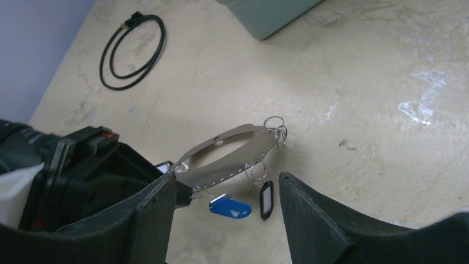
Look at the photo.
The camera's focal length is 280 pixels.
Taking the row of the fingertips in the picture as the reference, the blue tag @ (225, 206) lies below it.
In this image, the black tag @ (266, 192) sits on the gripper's right.
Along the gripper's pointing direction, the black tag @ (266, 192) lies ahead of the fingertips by 8 cm.
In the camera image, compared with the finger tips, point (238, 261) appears lower.
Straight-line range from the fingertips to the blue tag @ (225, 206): 13 cm.
